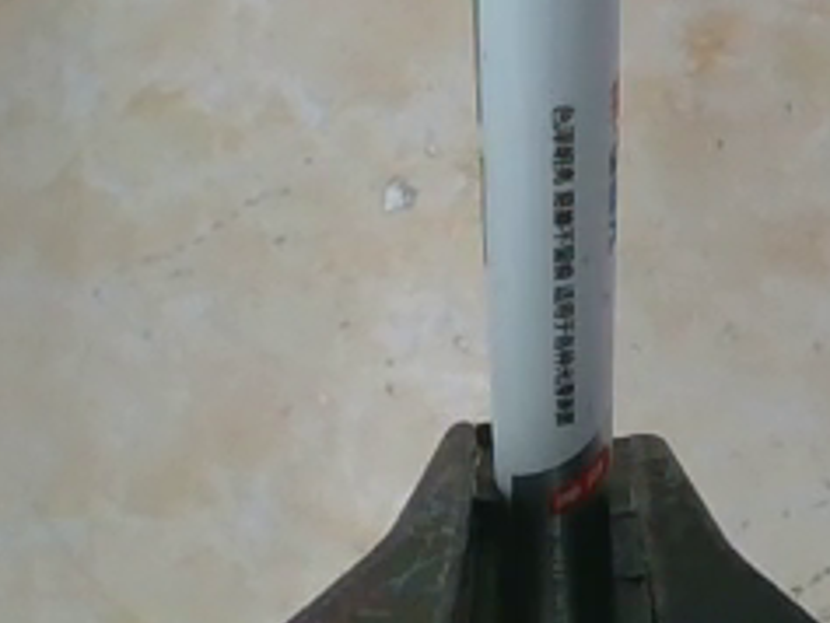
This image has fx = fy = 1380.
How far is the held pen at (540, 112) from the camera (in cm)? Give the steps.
True size ≈ 1.0 cm
Opposite edges: (478, 112), (618, 112)
Size in the image = 618 − 478 = 140 px
Distance = focal length × true size / size in the image = 1380 × 1.0 / 140 = 9.9 cm
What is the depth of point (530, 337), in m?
0.11
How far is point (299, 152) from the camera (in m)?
0.34
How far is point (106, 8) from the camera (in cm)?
36.7
